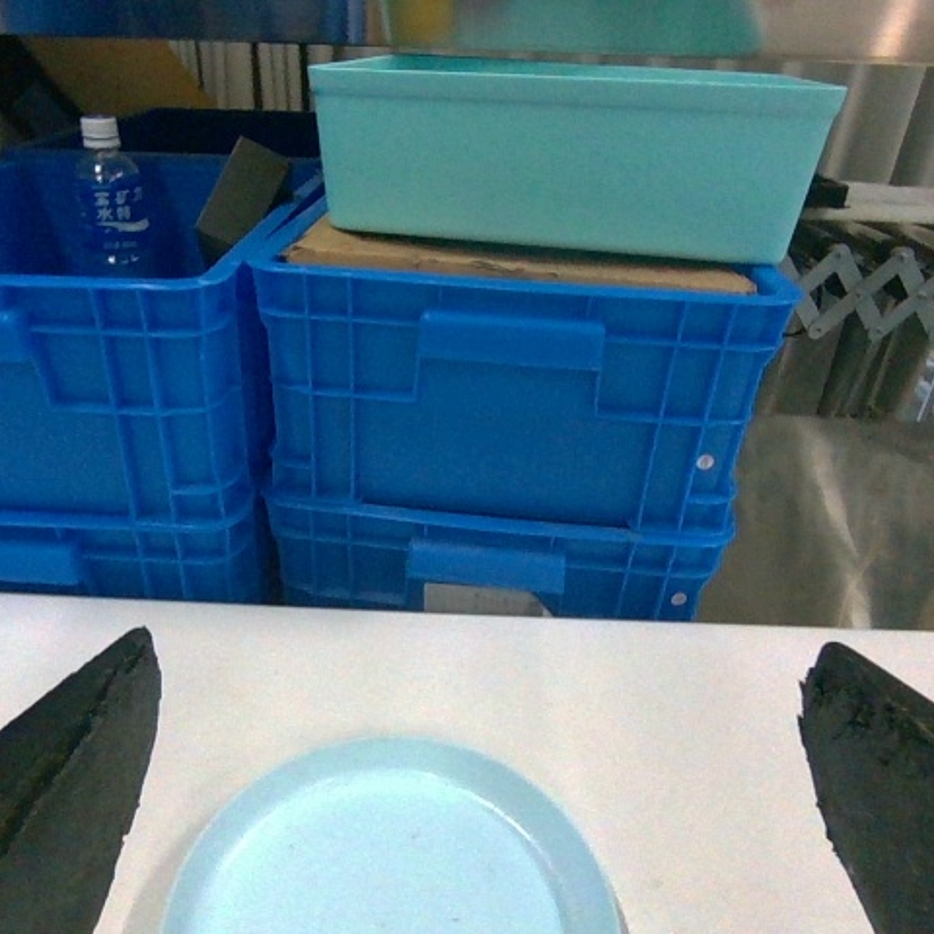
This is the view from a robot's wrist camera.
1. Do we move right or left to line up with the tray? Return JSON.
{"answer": "left"}
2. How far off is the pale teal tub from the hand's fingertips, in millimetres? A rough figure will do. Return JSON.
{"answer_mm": 430}
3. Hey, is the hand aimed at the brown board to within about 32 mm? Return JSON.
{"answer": false}
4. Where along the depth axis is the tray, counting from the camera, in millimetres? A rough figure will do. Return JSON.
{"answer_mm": 356}
